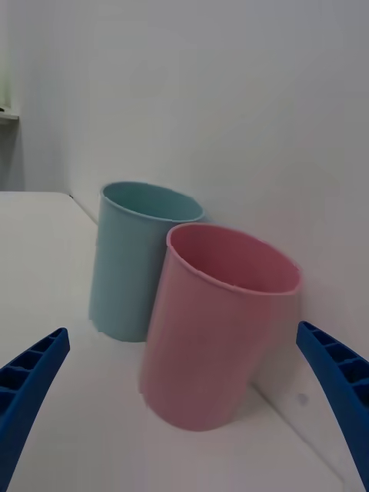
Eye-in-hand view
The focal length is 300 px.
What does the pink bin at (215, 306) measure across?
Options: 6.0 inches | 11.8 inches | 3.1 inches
6.0 inches
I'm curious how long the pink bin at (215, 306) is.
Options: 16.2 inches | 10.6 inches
10.6 inches
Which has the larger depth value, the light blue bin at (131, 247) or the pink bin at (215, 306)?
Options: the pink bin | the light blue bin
the light blue bin
